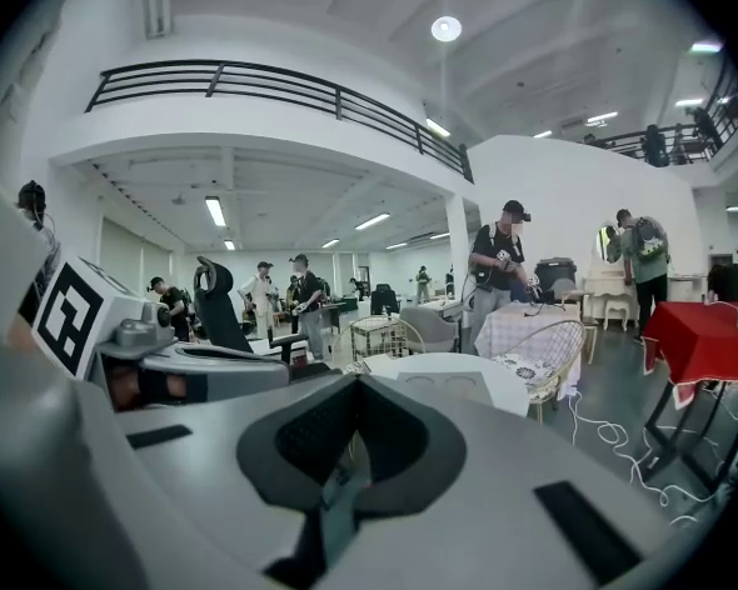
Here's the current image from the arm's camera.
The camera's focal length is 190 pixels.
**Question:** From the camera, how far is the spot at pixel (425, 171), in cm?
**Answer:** 241.9

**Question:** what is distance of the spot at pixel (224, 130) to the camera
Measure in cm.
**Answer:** 107.2

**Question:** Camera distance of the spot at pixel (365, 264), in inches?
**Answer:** 202.4

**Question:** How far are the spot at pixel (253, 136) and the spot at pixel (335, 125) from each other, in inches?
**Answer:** 35.6

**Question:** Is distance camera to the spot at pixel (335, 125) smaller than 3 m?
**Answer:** Yes

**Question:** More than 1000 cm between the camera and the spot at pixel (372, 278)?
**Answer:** No

